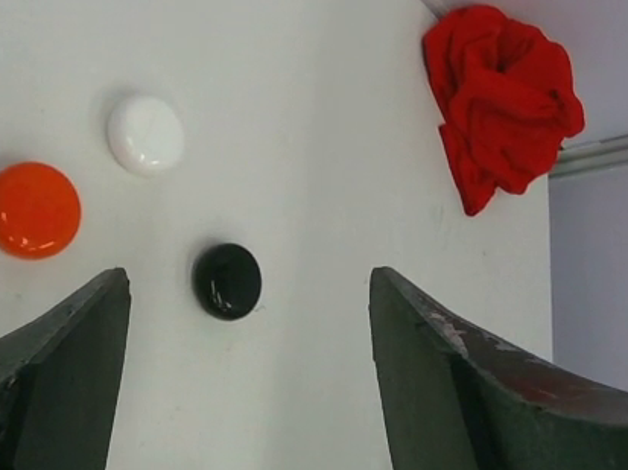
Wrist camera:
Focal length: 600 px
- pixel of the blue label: Not in the image
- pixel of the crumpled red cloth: <502, 105>
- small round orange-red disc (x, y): <32, 209>
